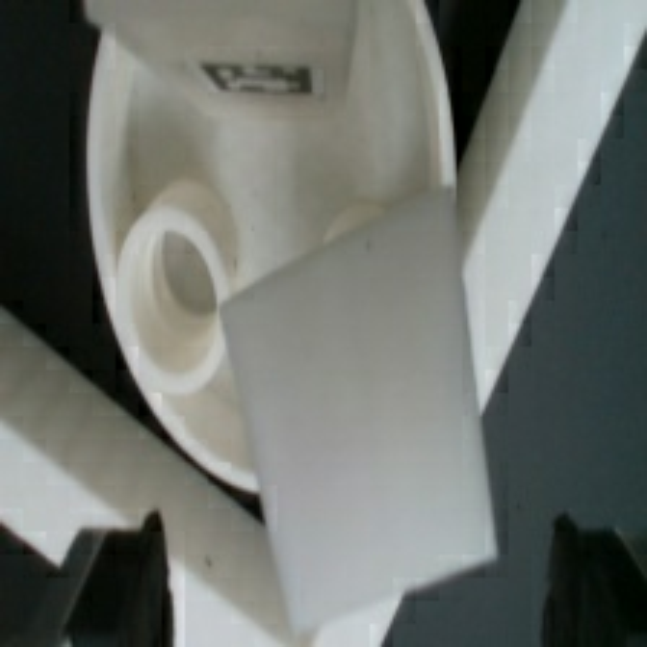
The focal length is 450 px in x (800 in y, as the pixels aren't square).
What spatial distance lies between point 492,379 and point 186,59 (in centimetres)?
10.1

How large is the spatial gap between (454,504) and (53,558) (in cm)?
13.5

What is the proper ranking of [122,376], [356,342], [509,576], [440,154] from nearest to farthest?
1. [356,342]
2. [440,154]
3. [122,376]
4. [509,576]

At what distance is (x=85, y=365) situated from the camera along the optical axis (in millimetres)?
169

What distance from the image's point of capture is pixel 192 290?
0.495ft

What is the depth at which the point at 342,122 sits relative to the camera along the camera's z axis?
0.469 feet

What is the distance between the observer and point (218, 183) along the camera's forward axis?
14.5 centimetres

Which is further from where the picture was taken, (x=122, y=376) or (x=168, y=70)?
(x=122, y=376)

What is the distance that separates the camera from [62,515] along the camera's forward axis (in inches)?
5.71

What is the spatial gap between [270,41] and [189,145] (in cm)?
8.0

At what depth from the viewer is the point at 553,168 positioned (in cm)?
12.6

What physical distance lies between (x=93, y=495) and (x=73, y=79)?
7.6cm

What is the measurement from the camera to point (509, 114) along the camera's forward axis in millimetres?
131

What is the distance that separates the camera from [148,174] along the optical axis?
143mm

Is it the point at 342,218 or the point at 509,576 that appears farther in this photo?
the point at 509,576

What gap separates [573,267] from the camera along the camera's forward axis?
0.164 meters

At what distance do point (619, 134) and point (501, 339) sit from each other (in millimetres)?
64

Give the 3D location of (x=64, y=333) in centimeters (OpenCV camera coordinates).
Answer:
(-9.5, 0.3, 16.6)

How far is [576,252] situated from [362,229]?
12.8cm

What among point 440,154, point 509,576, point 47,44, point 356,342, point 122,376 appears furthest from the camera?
point 509,576

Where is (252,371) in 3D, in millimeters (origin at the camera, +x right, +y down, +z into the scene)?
(-11, 5, 69)

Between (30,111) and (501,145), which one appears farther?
(30,111)

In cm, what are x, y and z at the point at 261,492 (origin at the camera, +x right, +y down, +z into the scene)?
(-1.1, 1.6, 7.4)
